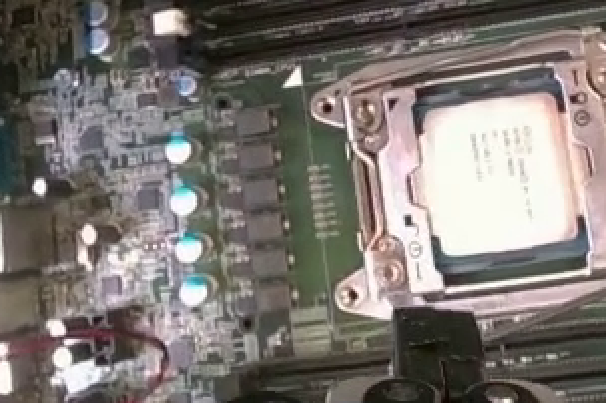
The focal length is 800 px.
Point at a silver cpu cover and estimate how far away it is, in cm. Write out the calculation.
Location: (488, 177)
Edge pixels: (484, 47), (523, 309)
Size in the image = √((523 − 484)² + (309 − 47)²) = 265 px
Real size ≈ 7.5 cm
Distance = focal length × real size / size in the image = 800 × 7.5 / 265 = 22.6 cm
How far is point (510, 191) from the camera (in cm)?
22.1
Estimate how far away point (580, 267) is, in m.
0.218
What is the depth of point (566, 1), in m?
0.230
